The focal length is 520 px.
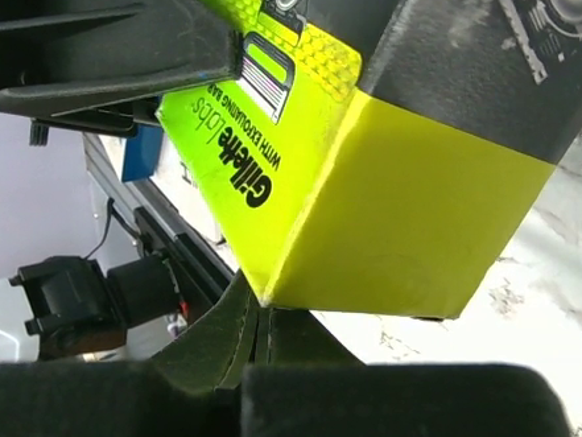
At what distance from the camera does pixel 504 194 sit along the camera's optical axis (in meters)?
0.106

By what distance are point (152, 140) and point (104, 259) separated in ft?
1.265

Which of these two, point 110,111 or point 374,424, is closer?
point 374,424

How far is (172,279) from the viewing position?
51.3 cm

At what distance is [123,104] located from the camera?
0.651 feet

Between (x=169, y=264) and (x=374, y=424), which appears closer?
(x=374, y=424)

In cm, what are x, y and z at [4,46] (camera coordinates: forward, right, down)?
(15.4, -8.7, -5.2)

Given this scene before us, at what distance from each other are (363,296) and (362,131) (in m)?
0.036

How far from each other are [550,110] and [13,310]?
0.436m

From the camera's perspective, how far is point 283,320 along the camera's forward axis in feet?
0.325

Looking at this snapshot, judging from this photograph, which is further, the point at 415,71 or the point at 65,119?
the point at 65,119

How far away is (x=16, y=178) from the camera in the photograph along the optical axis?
0.678 metres

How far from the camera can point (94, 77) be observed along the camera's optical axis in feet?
0.498

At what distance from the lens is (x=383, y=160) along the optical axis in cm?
9.5

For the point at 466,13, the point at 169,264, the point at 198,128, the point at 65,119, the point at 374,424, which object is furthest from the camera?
the point at 169,264

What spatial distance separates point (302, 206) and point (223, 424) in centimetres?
5.5

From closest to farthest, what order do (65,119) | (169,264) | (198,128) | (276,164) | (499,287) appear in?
(276,164) → (198,128) → (65,119) → (499,287) → (169,264)

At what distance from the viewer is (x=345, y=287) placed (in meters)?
0.107

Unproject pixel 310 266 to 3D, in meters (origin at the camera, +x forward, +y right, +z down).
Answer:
(0.102, 0.004, 0.009)

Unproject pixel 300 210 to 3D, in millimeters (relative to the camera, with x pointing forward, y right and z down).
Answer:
(99, 2, -2)

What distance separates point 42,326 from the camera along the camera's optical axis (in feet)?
1.399

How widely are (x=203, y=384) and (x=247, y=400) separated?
0.033 m
